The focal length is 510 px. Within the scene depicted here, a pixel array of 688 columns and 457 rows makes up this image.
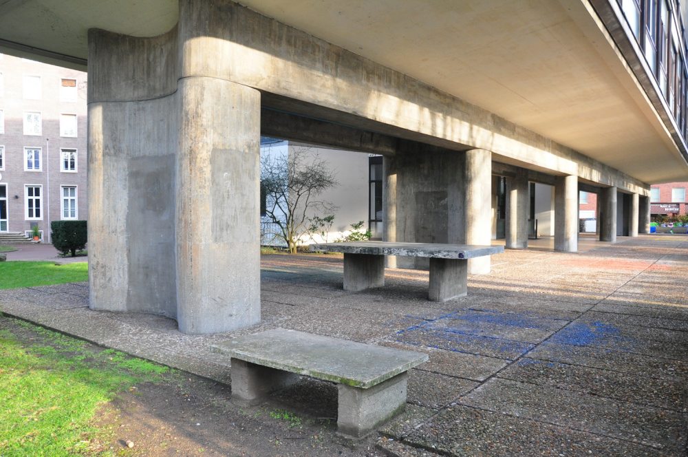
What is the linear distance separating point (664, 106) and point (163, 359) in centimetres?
1262

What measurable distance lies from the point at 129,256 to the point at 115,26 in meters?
3.04

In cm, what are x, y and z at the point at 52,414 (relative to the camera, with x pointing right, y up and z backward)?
(-196, -125, -341)

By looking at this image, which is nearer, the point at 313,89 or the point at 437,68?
the point at 313,89

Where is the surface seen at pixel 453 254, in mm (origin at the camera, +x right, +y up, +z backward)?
(1597, -385, -7379)

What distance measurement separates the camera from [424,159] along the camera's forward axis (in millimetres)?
12633

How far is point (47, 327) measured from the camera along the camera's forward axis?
6.06m

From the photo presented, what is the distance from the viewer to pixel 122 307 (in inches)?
279

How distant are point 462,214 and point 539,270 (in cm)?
281

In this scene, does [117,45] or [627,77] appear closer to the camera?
[117,45]

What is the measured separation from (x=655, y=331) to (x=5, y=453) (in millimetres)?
6444

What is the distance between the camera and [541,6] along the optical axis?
247 inches

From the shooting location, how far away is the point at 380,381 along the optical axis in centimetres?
312

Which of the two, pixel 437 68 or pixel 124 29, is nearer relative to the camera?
pixel 124 29

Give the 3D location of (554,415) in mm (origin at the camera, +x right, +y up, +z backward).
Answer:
(1429, -1266, -3438)

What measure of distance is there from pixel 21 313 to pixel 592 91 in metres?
10.7

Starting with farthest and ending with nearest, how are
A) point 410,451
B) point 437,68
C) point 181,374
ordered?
point 437,68 > point 181,374 > point 410,451

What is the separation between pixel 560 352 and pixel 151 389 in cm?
383

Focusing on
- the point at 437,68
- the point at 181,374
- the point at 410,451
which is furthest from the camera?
the point at 437,68

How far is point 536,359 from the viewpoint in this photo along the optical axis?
189 inches

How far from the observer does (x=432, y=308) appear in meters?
7.48

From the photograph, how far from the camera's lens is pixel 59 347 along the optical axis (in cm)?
520

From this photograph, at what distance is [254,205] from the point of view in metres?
6.19
